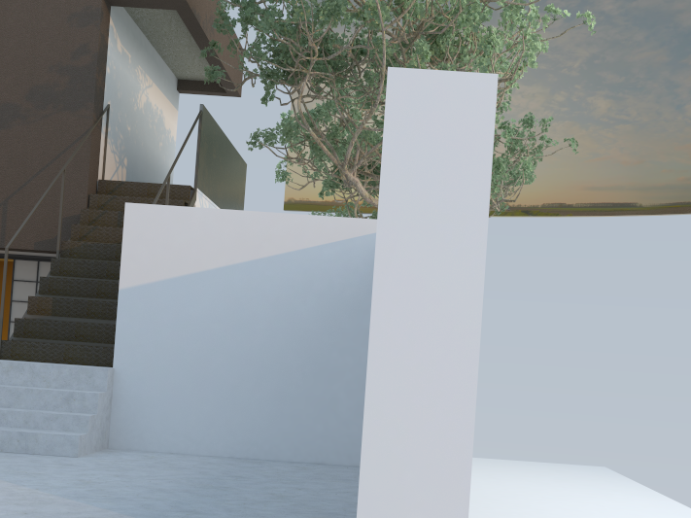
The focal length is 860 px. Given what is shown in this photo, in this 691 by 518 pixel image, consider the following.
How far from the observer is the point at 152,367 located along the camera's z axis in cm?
781

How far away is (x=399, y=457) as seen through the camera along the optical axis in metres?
3.66

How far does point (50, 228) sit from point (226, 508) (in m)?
6.09

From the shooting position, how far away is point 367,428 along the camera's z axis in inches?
145

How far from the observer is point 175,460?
722 centimetres

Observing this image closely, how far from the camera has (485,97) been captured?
383 cm

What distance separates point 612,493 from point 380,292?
999cm

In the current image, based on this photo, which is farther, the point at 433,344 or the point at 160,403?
the point at 160,403

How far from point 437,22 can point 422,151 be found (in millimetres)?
6437

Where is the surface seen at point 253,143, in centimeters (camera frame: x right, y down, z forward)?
(-113, -141, 1081)

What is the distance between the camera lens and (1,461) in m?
6.52

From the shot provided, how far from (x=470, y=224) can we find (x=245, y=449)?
4.58 meters

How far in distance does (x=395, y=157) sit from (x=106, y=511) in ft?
8.59

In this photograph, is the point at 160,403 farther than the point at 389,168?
Yes

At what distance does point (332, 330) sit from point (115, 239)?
3.21 meters

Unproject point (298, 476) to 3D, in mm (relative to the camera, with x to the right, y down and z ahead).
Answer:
(-372, 1723, 6686)

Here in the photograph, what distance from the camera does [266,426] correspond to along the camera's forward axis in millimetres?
7695

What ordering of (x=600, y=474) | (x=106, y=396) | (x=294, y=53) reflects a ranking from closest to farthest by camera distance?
(x=106, y=396), (x=294, y=53), (x=600, y=474)

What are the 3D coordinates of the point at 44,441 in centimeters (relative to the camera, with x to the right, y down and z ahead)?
(-247, 150, 703)

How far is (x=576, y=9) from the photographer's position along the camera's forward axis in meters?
21.1

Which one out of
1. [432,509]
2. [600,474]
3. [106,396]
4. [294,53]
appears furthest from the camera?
[600,474]

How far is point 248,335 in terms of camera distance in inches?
307

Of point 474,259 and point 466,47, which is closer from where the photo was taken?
point 474,259
